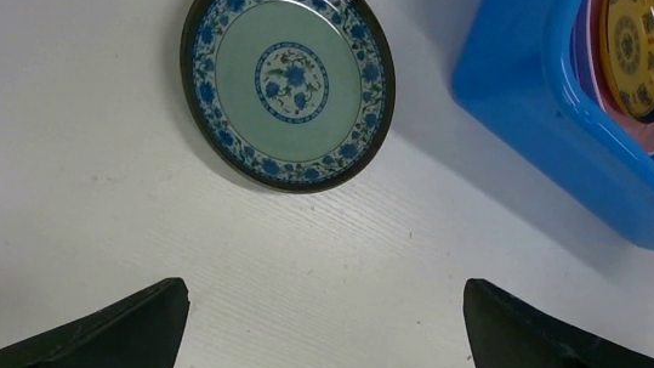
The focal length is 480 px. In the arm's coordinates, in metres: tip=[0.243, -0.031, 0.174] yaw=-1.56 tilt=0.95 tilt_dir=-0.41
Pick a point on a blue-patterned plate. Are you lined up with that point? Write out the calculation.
Blue-patterned plate: pixel (288, 73)
Going straight down, the gripper lands at: (204, 249)
Offset right in the picture ≈ 0.056 m
Offset up in the picture ≈ 0.116 m
Picture right, in the arm's axes = (cos(yaw), sin(yaw)) = (cos(-1.56), sin(-1.56)) = (0.011, -1.000)
Picture up, in the arm's axes = (-sin(yaw), cos(yaw)) = (1.000, 0.011)
Move = offset right * picture right + offset up * picture up = 0.056 * (0.011, -1.000) + 0.116 * (1.000, 0.011) = (0.117, -0.055) m
Goal = tip + move = (0.243, -0.031) + (0.117, -0.055) = (0.360, -0.086) m
Distance to move = sqrt(0.117^2 + (-0.055)^2) = 0.129 m
Lined up (within 0.02 m)? 0.129 >= 0.02, so no
